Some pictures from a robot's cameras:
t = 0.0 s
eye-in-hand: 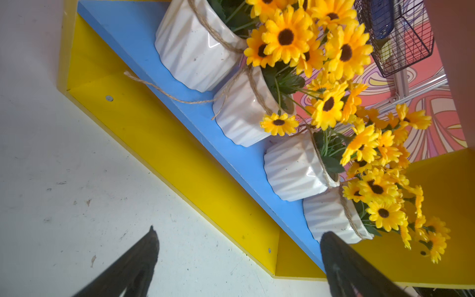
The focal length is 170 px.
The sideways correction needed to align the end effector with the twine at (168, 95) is 73 millimeters to the left.
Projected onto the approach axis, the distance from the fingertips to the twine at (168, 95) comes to 114 millimeters.
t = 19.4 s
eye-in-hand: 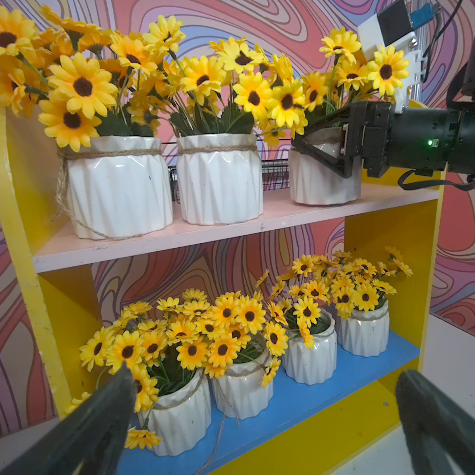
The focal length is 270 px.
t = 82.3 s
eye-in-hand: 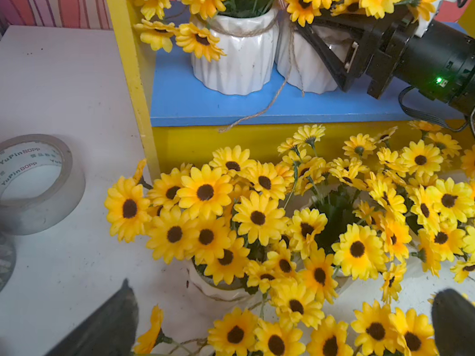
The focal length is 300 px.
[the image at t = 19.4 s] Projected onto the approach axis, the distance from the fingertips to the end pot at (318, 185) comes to 239 millimeters.
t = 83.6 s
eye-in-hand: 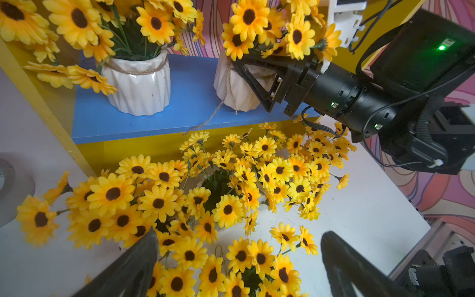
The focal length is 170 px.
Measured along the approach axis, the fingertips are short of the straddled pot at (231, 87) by 194 millimeters.
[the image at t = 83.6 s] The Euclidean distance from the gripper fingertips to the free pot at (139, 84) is 214 millimeters.
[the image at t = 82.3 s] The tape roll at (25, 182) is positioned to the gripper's left.
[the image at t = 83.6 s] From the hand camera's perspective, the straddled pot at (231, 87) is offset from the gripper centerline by 50 millimeters up.
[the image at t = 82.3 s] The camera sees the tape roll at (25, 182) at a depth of 364 millimeters.
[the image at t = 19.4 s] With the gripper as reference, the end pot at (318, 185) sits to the right.
